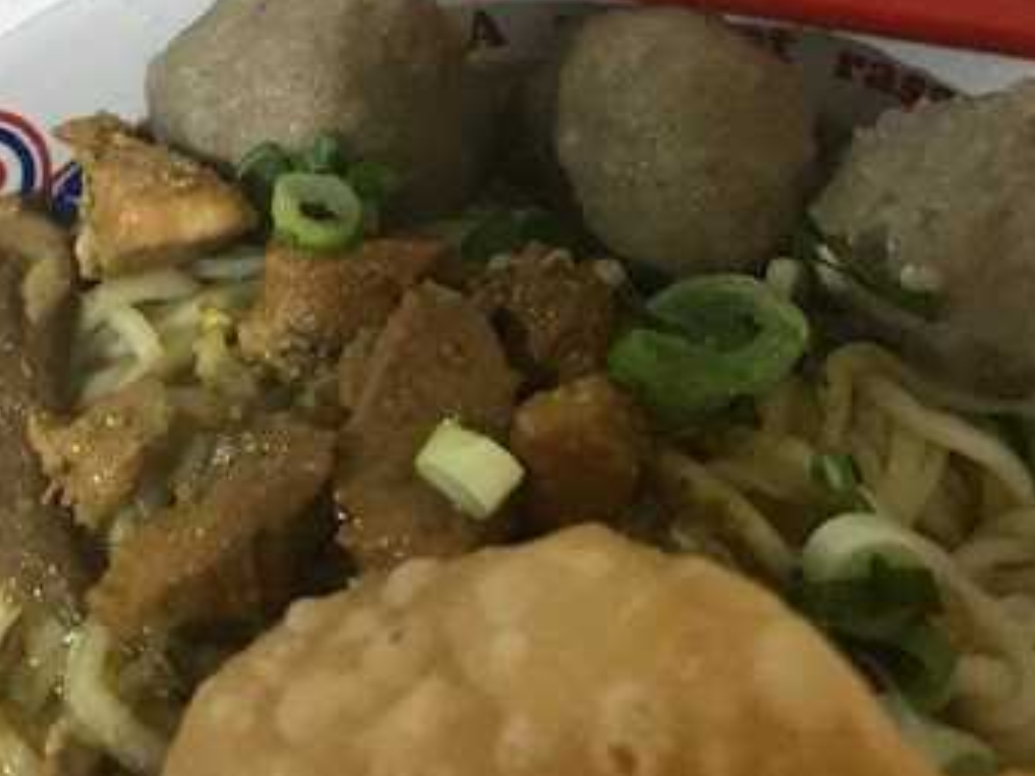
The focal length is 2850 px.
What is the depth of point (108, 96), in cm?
35.5
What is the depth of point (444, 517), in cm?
31.6
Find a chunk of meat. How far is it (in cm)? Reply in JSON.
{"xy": [7, 398], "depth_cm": 33.6}
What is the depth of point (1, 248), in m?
0.344
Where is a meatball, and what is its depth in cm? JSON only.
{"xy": [1009, 236], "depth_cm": 32.7}
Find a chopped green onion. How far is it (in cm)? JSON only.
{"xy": [709, 346], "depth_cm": 33.4}
